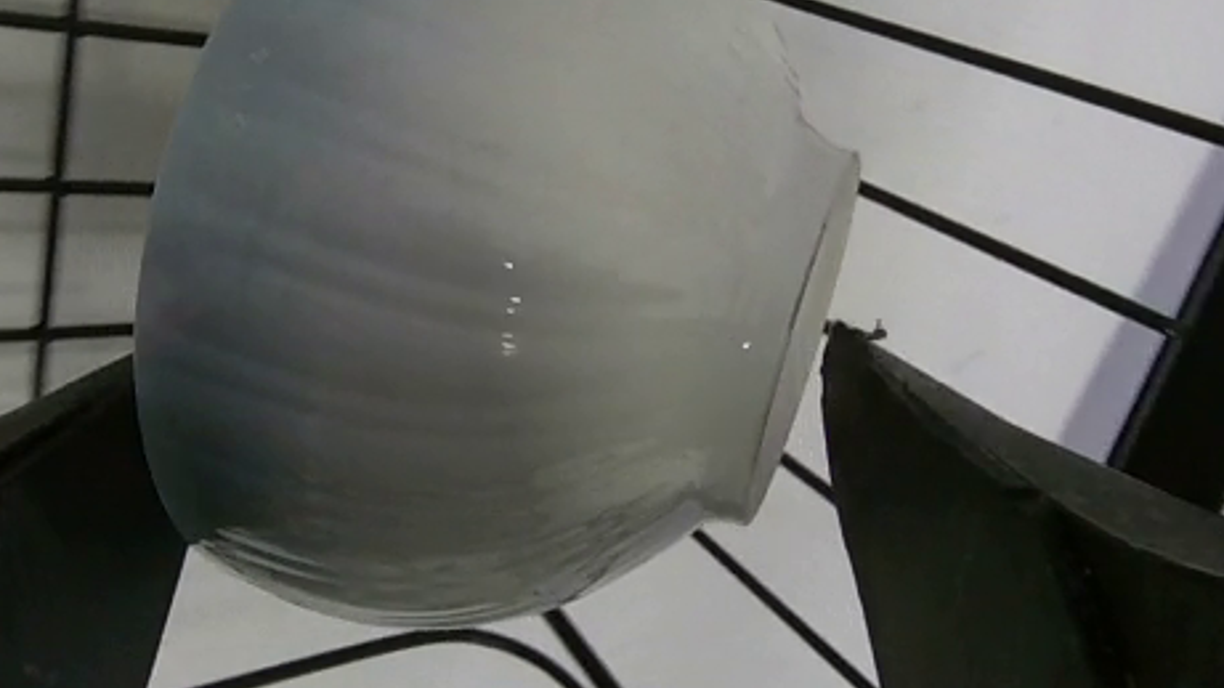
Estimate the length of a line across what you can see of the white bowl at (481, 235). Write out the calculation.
Real size ≈ 7.2 cm
Opposite edges: (170, 139), (815, 355)
Size in the image = sqrt((815 - 170)^2 + (355 - 139)^2) = 680 px
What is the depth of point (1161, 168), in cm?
45.0
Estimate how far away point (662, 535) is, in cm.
11.3
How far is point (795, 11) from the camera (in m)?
0.281
